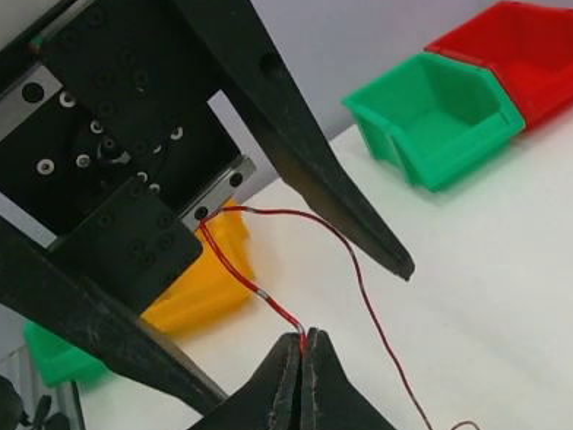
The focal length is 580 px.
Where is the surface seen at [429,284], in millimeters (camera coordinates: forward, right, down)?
(493, 124, 60)

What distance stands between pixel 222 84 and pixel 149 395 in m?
0.43

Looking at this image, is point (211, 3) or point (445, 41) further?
point (445, 41)

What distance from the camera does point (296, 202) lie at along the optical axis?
71.3cm

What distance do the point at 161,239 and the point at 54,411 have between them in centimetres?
47.8

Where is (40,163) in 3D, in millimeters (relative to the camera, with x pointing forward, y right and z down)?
(189, -77, -16)

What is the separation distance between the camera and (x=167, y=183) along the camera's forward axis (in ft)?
0.70

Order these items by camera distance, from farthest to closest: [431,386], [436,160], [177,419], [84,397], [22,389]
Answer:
[22,389], [84,397], [436,160], [177,419], [431,386]

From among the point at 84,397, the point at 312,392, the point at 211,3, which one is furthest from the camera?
the point at 84,397

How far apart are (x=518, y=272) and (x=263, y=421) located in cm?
41.9

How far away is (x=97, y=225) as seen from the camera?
19.2cm

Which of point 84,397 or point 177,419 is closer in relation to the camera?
point 177,419

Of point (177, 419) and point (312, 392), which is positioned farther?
point (177, 419)

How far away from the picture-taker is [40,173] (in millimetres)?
190

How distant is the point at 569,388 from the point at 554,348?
0.04 meters

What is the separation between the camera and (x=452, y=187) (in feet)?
1.93

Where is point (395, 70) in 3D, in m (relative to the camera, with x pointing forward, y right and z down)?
(0.685, 0.128, -0.167)

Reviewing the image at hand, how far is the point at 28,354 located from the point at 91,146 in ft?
2.00

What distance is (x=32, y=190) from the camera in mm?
190

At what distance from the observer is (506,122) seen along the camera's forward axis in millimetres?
569

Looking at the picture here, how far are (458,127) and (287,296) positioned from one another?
28.7 centimetres

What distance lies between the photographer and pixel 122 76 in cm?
18.7

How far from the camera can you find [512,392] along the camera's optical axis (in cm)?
37.3
